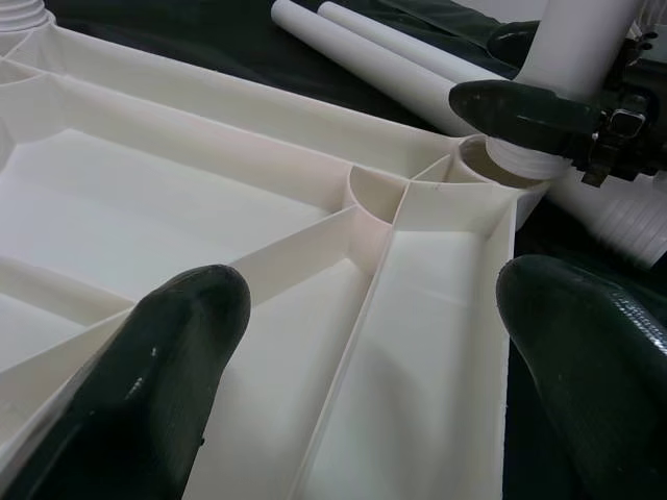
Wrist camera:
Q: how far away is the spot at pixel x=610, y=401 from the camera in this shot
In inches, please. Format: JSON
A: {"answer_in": 2.5}
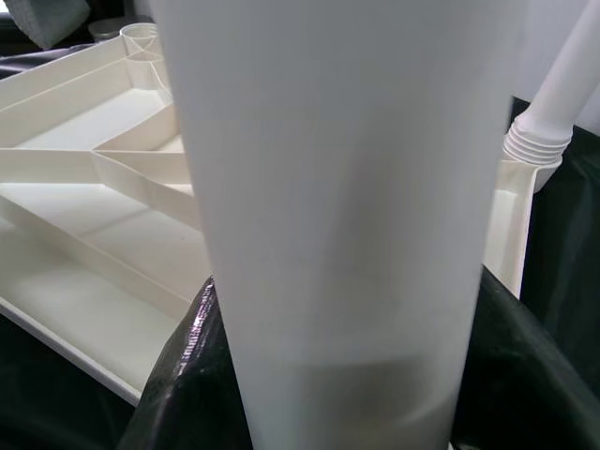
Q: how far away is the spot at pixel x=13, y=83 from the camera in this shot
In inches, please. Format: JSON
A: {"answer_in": 12.5}
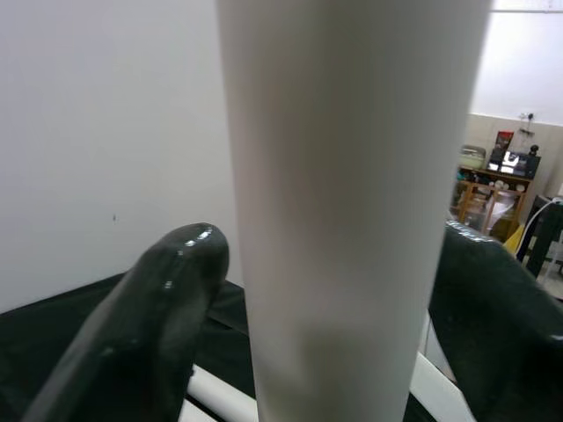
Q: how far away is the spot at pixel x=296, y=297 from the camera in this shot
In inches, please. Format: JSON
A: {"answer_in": 2.5}
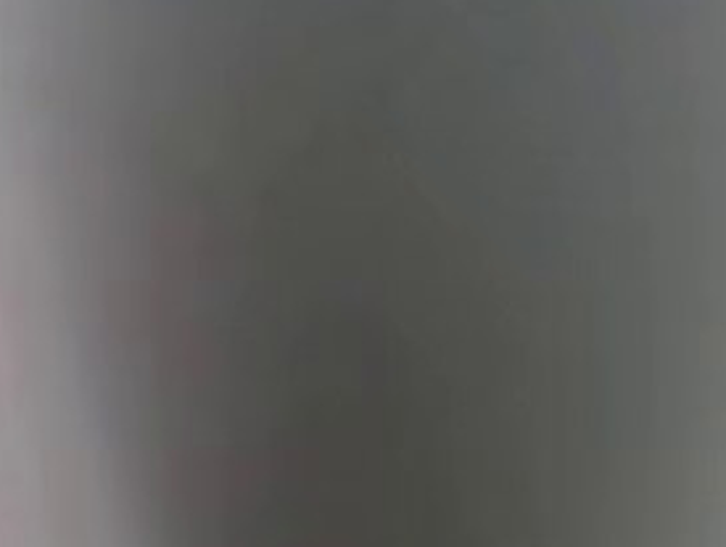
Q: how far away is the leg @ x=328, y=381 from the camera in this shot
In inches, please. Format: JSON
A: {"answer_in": 1.8}
